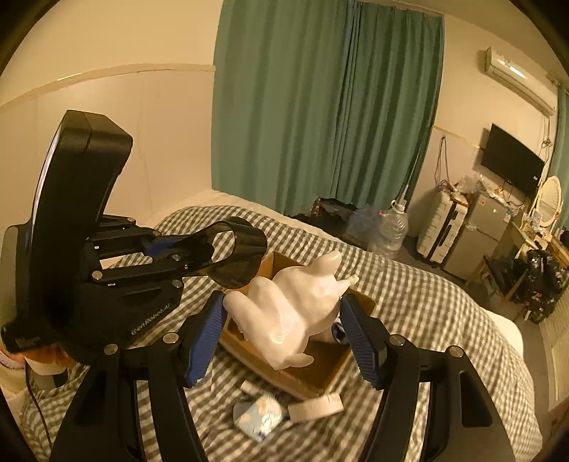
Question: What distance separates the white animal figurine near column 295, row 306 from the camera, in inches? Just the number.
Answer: 4.3

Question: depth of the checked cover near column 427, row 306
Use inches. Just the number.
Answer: 14.8

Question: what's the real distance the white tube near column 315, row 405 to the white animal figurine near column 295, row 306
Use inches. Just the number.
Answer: 9.5

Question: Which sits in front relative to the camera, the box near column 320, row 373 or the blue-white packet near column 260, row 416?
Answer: blue-white packet

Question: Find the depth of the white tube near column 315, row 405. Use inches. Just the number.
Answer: 9.4

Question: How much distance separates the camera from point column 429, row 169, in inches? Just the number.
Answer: 67.8

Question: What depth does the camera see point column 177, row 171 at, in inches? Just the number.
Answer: 30.0

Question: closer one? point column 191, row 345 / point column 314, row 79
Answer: point column 191, row 345

